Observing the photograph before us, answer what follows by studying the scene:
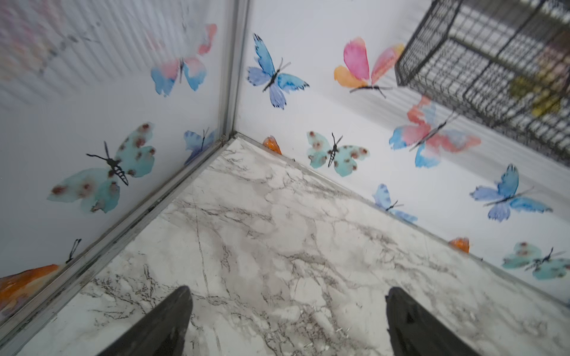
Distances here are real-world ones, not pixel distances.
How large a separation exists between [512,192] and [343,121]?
369 mm

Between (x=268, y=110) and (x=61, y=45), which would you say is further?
(x=268, y=110)

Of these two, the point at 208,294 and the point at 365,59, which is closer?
the point at 208,294

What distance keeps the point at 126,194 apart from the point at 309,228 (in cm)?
32.2

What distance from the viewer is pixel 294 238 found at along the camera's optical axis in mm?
355

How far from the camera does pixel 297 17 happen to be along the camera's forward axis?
0.350 meters

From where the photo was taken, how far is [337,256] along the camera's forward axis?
1.178 ft

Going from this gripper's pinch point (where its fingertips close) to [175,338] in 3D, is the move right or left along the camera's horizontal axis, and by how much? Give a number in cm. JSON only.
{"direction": "left", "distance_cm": 4.7}

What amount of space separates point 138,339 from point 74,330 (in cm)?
25.2

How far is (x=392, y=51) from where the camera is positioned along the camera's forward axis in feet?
1.094

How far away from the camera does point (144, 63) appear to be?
0.901 feet

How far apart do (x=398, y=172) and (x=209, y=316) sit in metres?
0.442

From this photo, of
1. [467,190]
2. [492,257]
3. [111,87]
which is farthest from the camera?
[492,257]

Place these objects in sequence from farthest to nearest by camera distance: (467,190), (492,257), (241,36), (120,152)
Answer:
(492,257)
(467,190)
(241,36)
(120,152)

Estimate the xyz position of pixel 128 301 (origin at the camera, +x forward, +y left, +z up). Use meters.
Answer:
(0.238, 0.190, -0.134)

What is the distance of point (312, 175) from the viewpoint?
1.591 feet

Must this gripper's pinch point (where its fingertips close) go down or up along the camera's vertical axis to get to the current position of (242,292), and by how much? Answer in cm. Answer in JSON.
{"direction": "down", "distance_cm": 9.5}

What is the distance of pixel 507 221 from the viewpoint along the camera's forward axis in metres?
0.440

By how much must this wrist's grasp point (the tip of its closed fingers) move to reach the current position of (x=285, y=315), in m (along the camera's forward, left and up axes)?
(0.180, 0.003, -0.122)

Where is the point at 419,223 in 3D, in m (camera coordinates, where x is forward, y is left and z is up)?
(0.507, -0.337, -0.099)

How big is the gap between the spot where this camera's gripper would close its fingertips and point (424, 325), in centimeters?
5.4

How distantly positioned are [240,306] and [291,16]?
0.444 metres

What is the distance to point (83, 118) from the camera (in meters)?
0.239

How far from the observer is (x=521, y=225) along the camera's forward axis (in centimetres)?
43.5

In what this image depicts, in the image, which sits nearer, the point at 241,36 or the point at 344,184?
the point at 241,36

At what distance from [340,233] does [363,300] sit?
114mm

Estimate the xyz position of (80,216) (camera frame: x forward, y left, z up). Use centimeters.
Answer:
(27.8, 28.9, -4.5)
